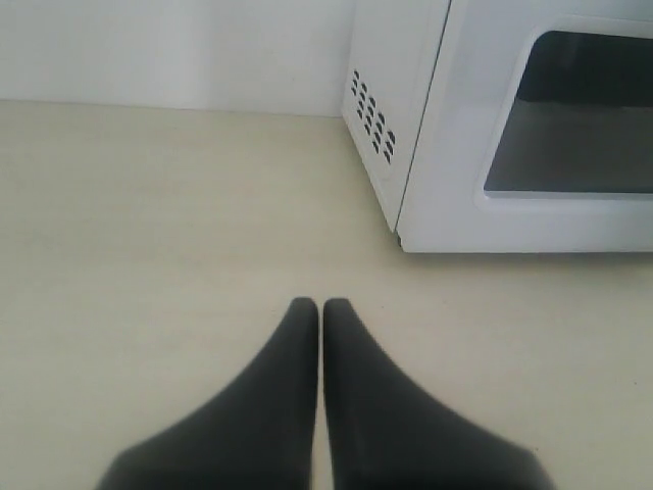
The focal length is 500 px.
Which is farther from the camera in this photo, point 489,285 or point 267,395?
point 489,285

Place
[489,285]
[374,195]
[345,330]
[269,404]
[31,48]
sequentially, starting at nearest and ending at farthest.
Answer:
[269,404] < [345,330] < [489,285] < [374,195] < [31,48]

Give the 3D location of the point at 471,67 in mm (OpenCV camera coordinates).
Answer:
(96, -100, 328)

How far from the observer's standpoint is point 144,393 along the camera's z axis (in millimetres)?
306

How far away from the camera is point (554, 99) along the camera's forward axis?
0.38 meters

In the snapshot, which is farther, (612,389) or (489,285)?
(489,285)

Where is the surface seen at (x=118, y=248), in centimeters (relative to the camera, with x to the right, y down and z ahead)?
(-17.0, 2.2, 41.9)

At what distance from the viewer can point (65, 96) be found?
64.2 cm

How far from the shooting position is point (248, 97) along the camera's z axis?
0.67 meters

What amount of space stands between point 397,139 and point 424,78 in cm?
7.3

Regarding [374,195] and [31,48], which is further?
[31,48]

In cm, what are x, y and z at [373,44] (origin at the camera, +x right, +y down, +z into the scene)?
(5.1, -18.4, 52.1)

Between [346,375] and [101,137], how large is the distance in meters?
0.58

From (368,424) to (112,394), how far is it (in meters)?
0.28

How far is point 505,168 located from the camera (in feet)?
1.30

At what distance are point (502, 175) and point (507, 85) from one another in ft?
0.27

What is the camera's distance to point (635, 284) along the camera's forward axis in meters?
0.45

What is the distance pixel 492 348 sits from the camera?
364 mm

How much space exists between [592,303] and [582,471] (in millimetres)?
164

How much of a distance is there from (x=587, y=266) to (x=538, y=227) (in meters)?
0.07

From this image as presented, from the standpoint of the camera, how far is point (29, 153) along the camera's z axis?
1.751 feet

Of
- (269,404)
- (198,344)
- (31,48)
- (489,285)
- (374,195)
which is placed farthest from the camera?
(31,48)

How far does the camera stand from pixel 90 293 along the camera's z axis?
1.224ft
